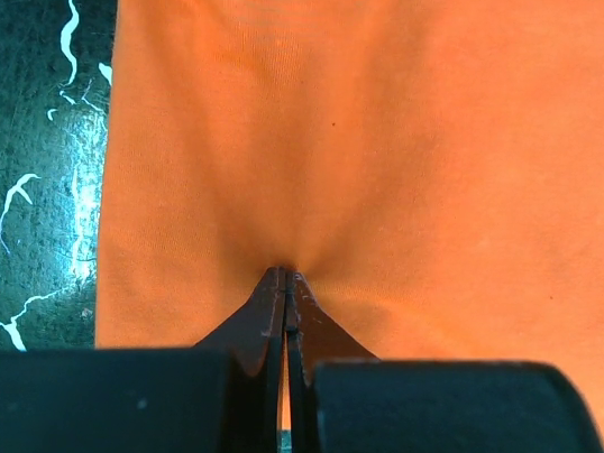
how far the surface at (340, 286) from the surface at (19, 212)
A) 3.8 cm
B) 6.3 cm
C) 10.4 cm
C
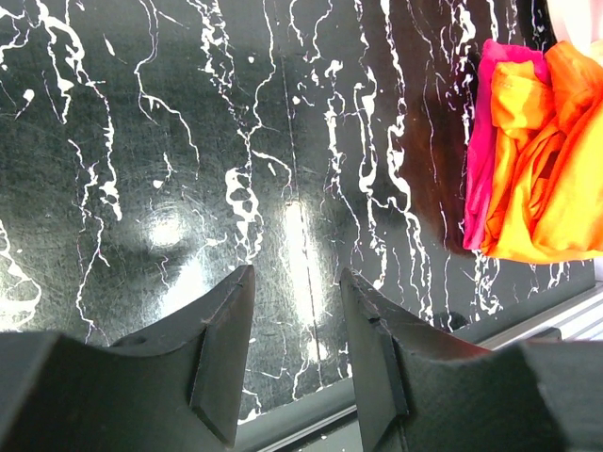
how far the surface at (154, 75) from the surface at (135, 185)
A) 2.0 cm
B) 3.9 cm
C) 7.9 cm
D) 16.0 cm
C
